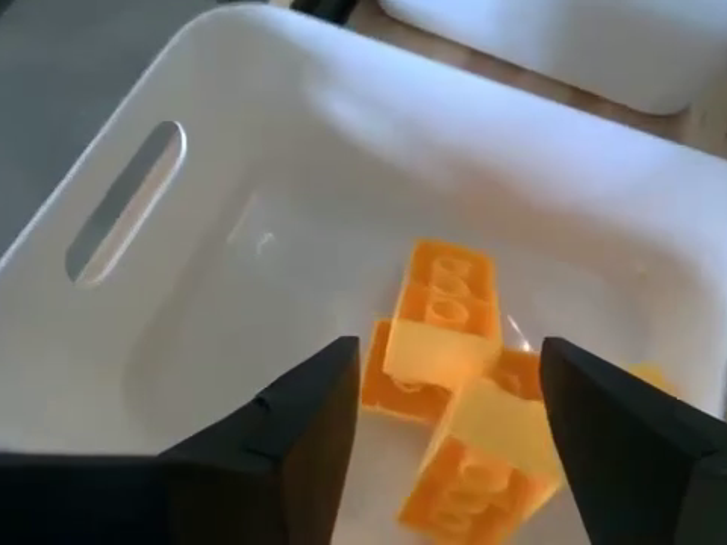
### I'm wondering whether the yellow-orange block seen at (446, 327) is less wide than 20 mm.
No.

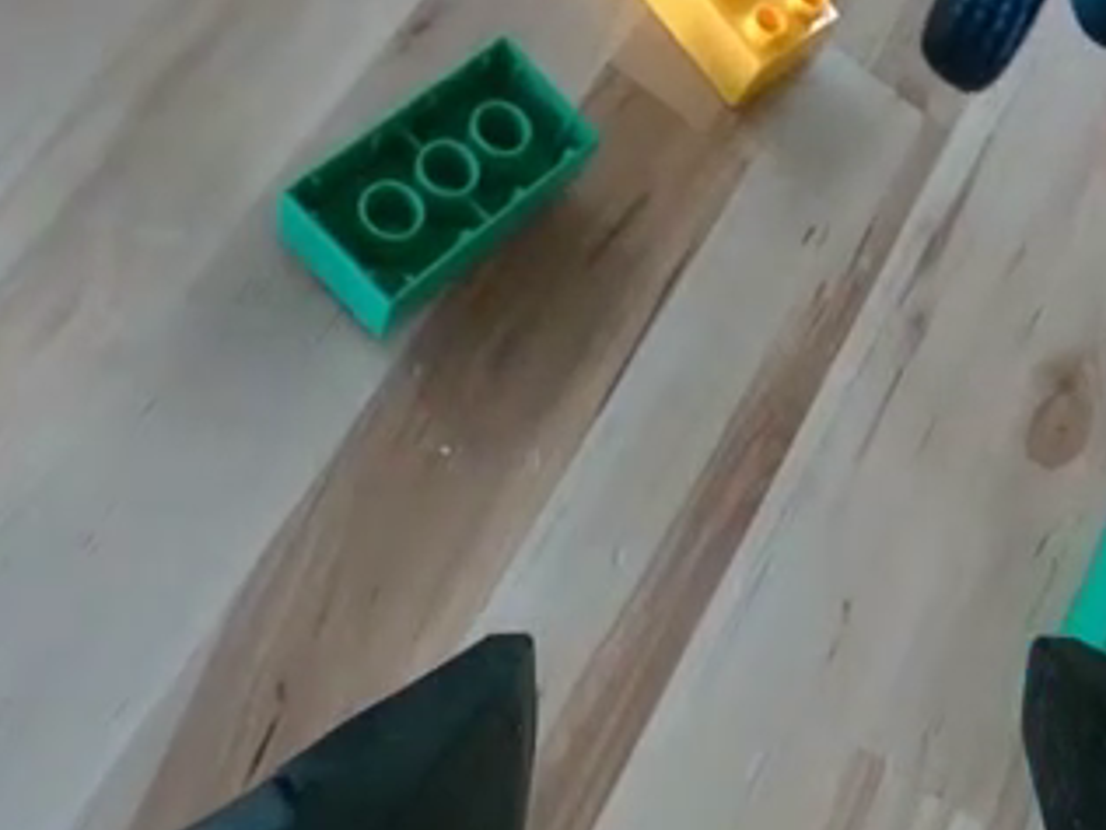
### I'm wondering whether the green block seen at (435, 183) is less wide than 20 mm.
No.

